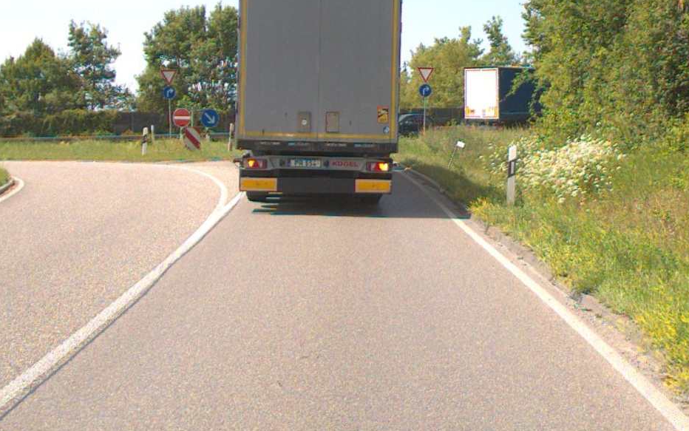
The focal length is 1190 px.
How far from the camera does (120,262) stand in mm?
12933

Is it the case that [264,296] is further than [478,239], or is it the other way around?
[478,239]

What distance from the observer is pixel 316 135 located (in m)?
18.4

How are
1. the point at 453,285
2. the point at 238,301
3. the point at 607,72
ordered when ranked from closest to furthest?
the point at 238,301 < the point at 453,285 < the point at 607,72

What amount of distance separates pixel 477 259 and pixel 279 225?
451 cm

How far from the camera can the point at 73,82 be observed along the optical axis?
3194 inches

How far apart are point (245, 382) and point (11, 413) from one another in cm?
134

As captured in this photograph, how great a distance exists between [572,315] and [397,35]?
31.0 feet

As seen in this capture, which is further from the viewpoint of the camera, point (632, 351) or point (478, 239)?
point (478, 239)

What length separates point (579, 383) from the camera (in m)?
7.08

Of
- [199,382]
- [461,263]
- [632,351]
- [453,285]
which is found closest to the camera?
[199,382]

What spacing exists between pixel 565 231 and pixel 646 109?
38.3 feet

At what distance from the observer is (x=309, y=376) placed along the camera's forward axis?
24.1 feet

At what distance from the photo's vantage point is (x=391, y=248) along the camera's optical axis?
14.4 m

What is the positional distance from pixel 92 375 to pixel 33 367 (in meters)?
0.54

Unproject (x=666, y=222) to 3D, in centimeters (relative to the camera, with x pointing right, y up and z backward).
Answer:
(457, -10, -1671)

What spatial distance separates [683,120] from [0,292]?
13887 mm

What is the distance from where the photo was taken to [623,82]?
26.3 m

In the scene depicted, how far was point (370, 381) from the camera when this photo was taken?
23.3 feet

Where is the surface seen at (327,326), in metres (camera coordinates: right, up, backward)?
(-0.12, -0.80, -9.22)

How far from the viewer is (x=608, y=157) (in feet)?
70.6

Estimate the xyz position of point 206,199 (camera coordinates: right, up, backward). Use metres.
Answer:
(-2.56, 0.30, -22.50)

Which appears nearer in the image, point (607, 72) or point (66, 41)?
point (607, 72)
